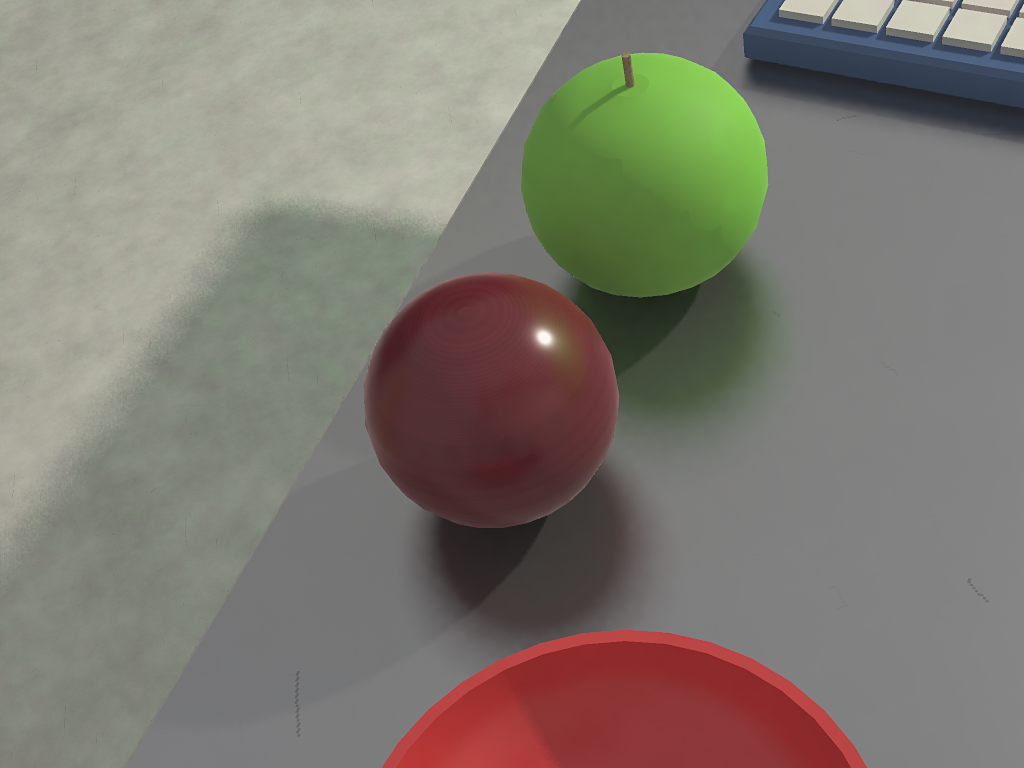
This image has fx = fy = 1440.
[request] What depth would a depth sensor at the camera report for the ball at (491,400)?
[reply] ~34.4 cm
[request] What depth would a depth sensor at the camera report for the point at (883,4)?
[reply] ~48.7 cm
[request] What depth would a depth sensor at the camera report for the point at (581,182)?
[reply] ~39.7 cm
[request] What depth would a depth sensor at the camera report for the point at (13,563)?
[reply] ~130.3 cm
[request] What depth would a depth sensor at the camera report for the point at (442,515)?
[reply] ~36.8 cm
